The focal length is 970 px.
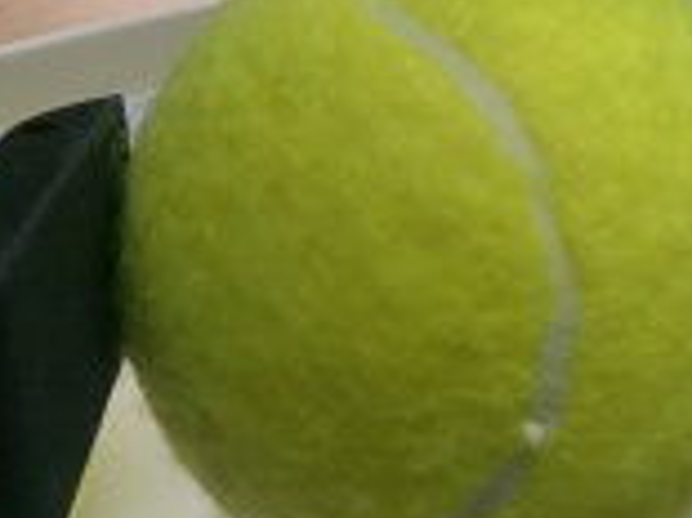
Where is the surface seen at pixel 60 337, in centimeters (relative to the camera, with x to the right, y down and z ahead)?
(-2.5, 0.7, 8.6)

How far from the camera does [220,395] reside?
0.071 m

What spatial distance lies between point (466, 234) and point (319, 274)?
0.40 inches

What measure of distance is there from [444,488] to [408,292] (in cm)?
1.5

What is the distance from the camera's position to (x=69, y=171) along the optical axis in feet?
0.298

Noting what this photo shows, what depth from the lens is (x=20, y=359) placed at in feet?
0.255

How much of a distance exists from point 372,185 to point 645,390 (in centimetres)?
2.3

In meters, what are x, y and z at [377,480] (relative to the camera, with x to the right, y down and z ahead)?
(0.002, 0.015, 0.067)

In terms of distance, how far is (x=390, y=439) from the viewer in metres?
0.066

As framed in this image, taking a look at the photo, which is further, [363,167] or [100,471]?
[100,471]

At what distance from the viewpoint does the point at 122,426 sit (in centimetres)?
26.1

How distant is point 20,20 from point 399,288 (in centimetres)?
37.0

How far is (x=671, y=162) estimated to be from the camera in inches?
2.55

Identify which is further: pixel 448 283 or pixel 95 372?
pixel 95 372

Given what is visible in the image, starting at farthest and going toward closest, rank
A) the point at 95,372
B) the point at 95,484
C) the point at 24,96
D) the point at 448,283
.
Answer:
the point at 95,484, the point at 24,96, the point at 95,372, the point at 448,283

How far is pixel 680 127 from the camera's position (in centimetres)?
6.6

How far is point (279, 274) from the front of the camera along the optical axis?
0.066 meters

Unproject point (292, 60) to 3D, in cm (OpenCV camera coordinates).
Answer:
(-0.4, -1.4, 6.7)

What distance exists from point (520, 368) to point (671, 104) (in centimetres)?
2.1

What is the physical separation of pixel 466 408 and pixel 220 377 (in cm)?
1.8

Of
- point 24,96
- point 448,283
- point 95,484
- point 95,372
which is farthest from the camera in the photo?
point 95,484

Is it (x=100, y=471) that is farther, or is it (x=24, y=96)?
(x=100, y=471)

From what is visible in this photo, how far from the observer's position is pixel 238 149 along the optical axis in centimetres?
6.8
